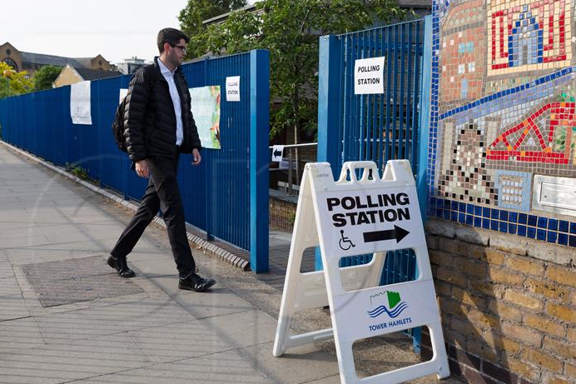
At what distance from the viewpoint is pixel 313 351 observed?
13.8 feet

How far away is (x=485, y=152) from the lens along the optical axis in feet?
11.6

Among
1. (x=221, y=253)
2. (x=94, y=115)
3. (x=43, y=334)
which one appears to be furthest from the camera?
(x=94, y=115)

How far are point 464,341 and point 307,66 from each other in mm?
11248

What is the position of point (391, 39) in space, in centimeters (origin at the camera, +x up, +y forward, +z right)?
(104, 434, 71)

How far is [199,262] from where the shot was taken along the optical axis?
6.63m

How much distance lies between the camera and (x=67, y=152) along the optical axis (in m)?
16.5

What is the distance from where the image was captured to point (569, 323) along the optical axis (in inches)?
122

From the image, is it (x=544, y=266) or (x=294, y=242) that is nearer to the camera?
(x=544, y=266)

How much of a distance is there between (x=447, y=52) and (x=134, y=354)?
2.74 metres

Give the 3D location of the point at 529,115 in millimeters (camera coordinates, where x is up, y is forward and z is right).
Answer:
(394, 3253, 1244)

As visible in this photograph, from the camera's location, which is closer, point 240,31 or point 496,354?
point 496,354

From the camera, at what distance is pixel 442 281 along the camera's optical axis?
389 centimetres

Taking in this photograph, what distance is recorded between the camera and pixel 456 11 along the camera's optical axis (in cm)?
367

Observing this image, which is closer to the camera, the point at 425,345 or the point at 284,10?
the point at 425,345

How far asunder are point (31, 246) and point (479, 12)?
5.86 metres

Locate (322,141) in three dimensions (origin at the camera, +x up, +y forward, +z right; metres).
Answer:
(0.40, 4.97, 0.27)

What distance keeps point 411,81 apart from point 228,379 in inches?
88.1

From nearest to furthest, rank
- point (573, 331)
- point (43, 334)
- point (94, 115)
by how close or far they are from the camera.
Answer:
point (573, 331)
point (43, 334)
point (94, 115)

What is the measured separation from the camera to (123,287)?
5681 millimetres

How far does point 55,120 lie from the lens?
726 inches

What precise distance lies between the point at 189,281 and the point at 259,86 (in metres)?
1.91

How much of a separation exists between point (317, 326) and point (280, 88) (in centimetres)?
1036
